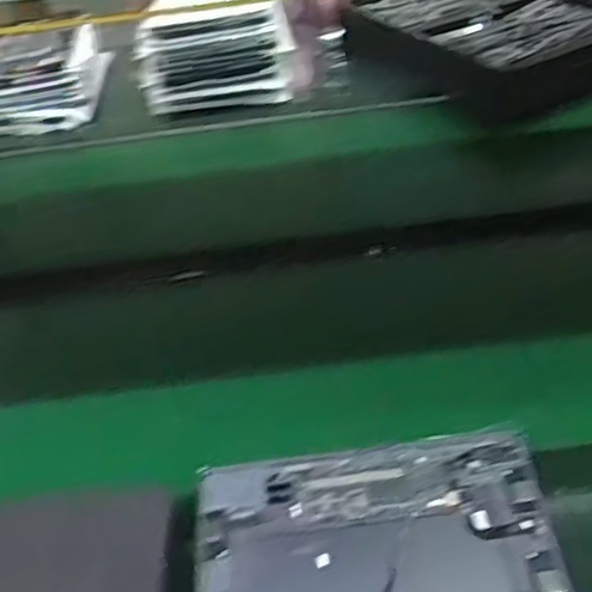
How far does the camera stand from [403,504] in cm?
58.7

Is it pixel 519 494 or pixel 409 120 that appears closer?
pixel 519 494

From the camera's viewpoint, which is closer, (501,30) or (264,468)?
(264,468)

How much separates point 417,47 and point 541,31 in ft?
0.56

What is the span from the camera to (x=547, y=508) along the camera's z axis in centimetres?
57.4

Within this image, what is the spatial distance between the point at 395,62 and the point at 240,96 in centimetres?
23.7

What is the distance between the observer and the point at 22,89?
1151 millimetres

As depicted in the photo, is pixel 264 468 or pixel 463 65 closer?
pixel 264 468

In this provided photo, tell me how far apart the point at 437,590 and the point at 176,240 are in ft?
3.33

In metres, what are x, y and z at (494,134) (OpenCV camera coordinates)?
(0.289, -0.234, 1.134)

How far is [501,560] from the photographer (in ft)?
1.81

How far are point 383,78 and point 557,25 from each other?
0.28 meters

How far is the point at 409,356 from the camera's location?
5.262 ft

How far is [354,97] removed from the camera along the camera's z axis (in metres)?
1.31

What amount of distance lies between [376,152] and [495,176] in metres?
0.21

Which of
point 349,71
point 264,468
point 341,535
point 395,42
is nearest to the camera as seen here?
point 341,535

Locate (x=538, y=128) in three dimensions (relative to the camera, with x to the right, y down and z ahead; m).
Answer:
(0.334, -0.230, 1.071)

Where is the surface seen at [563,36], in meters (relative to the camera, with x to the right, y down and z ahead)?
(0.353, -0.342, 1.026)

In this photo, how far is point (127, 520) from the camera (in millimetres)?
570

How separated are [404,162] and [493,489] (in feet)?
2.63

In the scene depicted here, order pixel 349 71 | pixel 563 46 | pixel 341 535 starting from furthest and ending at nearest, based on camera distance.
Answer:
pixel 349 71
pixel 563 46
pixel 341 535

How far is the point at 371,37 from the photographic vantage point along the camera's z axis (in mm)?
1196

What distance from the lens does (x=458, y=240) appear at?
4.498ft
